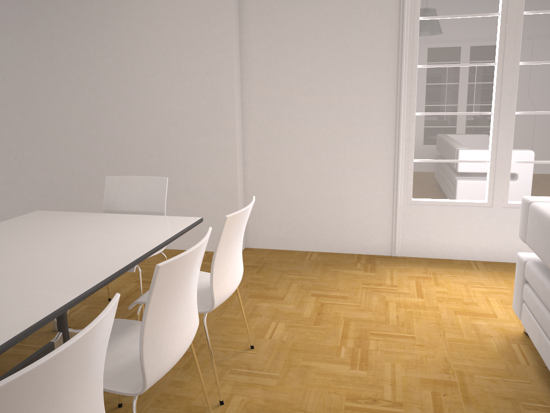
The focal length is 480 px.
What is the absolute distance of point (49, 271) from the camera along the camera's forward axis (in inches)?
81.1

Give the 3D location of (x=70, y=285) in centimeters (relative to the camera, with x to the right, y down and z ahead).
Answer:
(-81, 36, 190)

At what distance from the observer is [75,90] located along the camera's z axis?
4.65m

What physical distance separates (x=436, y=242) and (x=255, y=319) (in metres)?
2.00

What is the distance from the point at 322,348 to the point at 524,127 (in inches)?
104

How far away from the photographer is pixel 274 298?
353 centimetres

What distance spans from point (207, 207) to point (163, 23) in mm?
1732

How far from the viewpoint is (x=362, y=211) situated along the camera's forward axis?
4416 mm

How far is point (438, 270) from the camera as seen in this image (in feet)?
13.3

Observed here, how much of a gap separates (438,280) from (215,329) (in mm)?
1870

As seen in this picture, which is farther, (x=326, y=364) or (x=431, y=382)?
(x=326, y=364)

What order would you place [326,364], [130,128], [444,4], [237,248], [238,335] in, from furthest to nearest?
[130,128] → [444,4] → [238,335] → [326,364] → [237,248]

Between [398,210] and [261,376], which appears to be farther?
[398,210]

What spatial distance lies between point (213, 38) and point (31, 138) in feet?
7.21

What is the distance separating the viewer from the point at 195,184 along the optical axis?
455 centimetres

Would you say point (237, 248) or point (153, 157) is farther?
point (153, 157)

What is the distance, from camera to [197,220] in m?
2.92

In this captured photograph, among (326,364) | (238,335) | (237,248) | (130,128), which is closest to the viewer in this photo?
(237,248)

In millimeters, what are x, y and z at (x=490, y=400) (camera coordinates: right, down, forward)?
(1038, 982, 2292)

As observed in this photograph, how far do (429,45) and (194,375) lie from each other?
3.22 meters

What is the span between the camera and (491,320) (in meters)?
3.12

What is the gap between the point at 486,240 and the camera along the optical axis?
4.21 meters

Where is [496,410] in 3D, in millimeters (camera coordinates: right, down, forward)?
(1033, 997, 2221)
